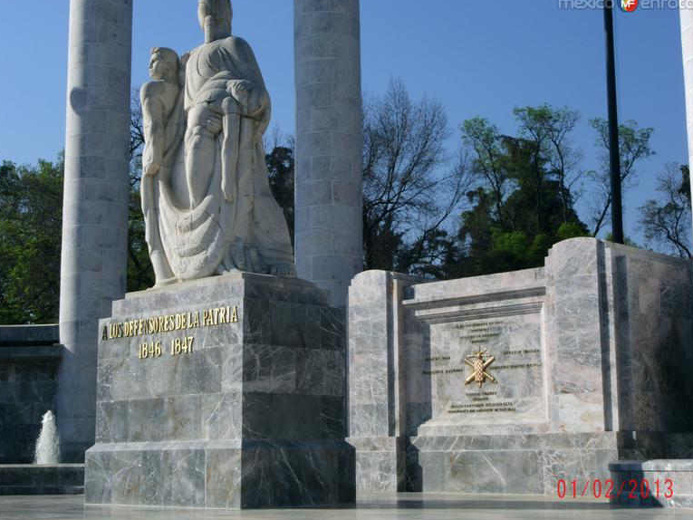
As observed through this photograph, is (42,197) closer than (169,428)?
No

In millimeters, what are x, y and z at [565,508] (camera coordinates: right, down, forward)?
(2478, 2811, 11820)

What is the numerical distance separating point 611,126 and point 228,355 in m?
13.2

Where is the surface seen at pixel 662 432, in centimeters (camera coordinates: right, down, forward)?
(466, 254, 1542)

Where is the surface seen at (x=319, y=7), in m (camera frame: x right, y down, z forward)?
(-0.63, -5.88, 24.41)

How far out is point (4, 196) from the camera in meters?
50.7

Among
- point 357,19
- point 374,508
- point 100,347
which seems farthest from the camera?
point 357,19

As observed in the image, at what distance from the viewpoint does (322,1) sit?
24.4 meters

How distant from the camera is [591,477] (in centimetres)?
1486

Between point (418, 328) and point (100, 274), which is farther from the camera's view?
point (100, 274)

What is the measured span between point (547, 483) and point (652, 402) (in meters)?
1.95

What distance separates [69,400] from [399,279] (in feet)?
33.3

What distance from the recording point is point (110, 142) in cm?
2583

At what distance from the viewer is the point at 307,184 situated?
2439 cm

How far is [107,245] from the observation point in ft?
83.7

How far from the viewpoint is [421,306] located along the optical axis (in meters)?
18.0

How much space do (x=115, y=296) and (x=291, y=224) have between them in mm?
19977

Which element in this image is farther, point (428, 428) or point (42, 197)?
point (42, 197)

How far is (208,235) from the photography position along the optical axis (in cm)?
1325

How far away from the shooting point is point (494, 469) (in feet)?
53.3

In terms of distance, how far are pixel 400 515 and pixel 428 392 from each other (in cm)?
713

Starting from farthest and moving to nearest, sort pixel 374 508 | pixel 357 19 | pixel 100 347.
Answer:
pixel 357 19, pixel 100 347, pixel 374 508

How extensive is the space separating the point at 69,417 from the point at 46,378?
3.94ft
